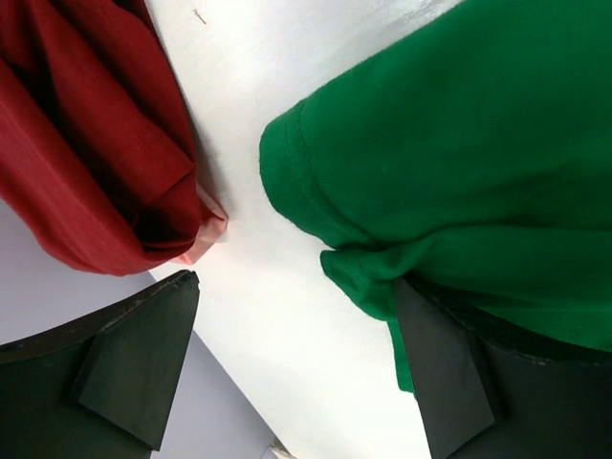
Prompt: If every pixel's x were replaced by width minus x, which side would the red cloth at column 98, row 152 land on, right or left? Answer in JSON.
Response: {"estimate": "right"}

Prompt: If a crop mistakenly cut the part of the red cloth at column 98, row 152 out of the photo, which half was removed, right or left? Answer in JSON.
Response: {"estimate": "left"}

